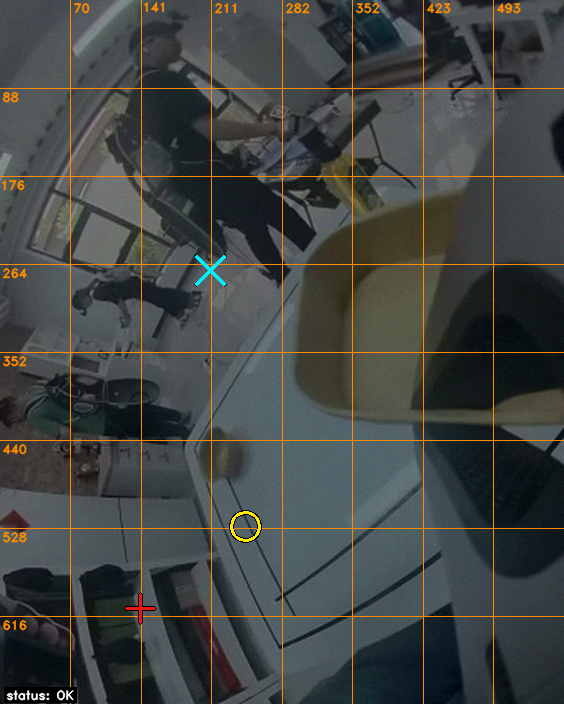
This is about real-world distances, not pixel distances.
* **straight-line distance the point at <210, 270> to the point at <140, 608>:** 3.58 m
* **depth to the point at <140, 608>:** 0.88 m
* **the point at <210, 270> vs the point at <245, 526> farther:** the point at <210, 270>
